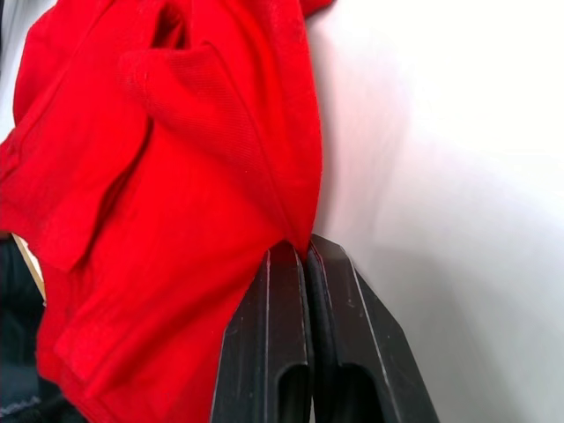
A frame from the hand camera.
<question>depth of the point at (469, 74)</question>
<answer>The estimated depth of the point at (469, 74) from the camera is 83 millimetres.</answer>
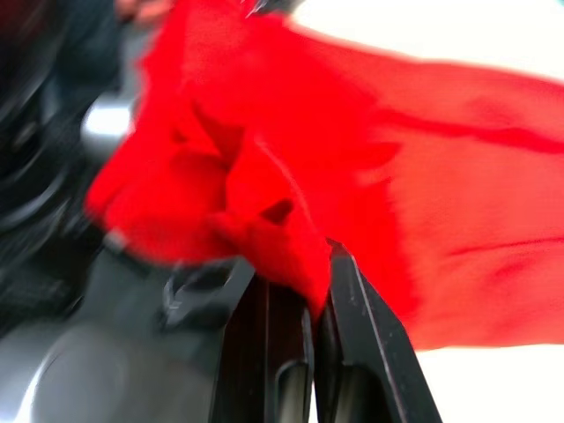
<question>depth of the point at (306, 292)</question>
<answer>The estimated depth of the point at (306, 292) from the camera is 63 millimetres.</answer>
